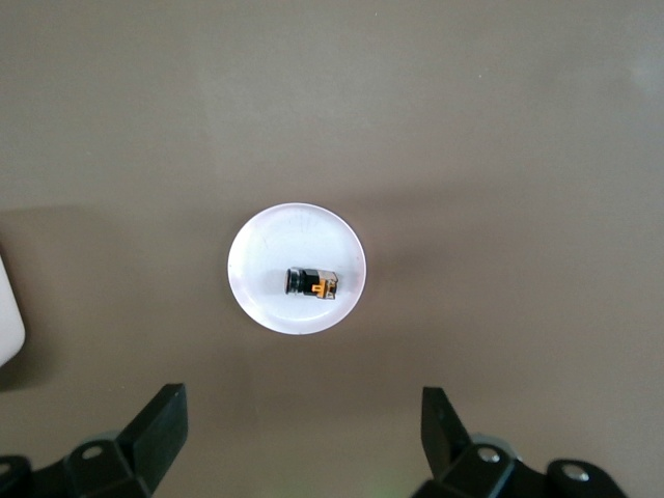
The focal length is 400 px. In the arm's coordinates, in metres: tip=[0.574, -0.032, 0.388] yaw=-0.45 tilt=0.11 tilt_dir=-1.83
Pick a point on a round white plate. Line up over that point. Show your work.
Round white plate: pixel (303, 236)
Where the gripper would land: (317, 230)
Offset right in the image: about -0.019 m
Offset up in the image: about -0.007 m
Image right, in the arm's axes = (cos(yaw), sin(yaw)) = (cos(-0.45), sin(-0.45)) = (0.900, -0.435)
Image up, in the arm's axes = (-sin(yaw), cos(yaw)) = (0.435, 0.900)
Move = offset right * image right + offset up * image up = -0.019 * (0.900, -0.435) + (-0.007) * (0.435, 0.900) = (-0.020, 0.002) m
Goal = tip + move = (0.574, -0.032) + (-0.020, 0.002) = (0.554, -0.030) m
Length of the move = sqrt((-0.020)^2 + 0.002^2) = 0.02010 m
Already lined up (within 0.02 m)? 0.02010 >= 0.02, so no
